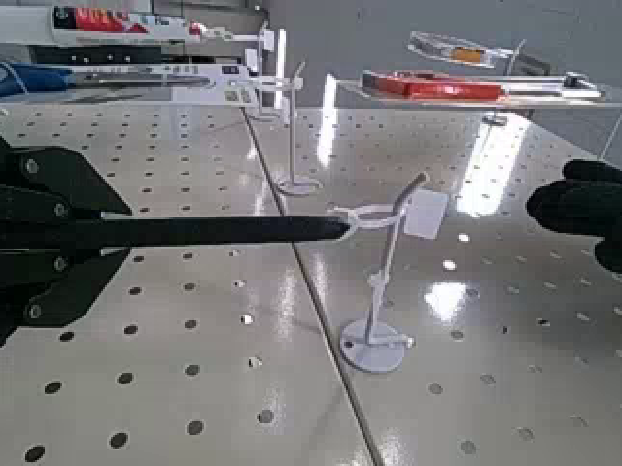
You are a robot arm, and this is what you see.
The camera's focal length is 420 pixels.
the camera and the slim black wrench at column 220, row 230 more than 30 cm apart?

No

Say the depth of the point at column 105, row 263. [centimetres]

About 13.0 cm

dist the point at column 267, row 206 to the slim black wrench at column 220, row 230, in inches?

About 7.5 in

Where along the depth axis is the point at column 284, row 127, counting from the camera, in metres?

About 0.466 m

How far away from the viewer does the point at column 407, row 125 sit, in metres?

About 0.516 m

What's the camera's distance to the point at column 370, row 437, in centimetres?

About 17.5 cm

